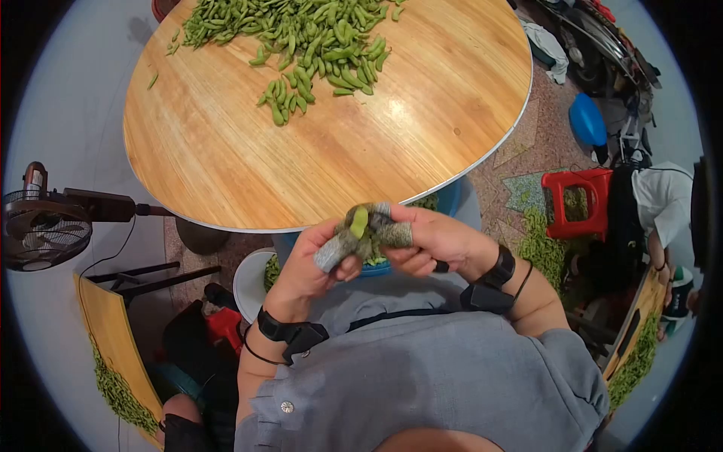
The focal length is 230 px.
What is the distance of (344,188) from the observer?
0.316 meters

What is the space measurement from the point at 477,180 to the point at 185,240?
1.676 m

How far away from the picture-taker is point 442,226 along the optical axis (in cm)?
21.9

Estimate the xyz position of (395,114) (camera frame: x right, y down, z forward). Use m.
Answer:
(0.056, -0.153, 0.319)

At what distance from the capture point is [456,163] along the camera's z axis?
12.44 inches

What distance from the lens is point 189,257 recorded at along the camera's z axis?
3.614ft

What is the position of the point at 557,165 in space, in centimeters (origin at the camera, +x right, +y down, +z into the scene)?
(129.1, -32.7, 105.3)

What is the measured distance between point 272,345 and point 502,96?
0.550m

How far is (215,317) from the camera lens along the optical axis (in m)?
0.969

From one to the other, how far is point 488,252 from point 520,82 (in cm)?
36.6

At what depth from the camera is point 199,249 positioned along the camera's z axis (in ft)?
3.594

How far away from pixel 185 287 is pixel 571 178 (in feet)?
7.996

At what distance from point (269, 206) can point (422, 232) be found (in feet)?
0.710

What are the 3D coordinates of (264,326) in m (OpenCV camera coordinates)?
(-0.124, 0.145, 0.263)

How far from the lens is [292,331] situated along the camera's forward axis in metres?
0.271

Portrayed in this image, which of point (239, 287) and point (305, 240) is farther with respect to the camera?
point (239, 287)

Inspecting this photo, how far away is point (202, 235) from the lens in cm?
106.4

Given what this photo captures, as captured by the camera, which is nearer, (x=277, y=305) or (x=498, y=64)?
(x=277, y=305)

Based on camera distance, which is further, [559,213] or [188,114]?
[559,213]

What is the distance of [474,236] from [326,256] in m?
0.159

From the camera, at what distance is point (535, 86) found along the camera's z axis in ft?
3.497

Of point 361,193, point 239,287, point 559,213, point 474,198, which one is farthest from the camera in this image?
point 559,213

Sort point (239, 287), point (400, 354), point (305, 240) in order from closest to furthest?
point (400, 354), point (305, 240), point (239, 287)
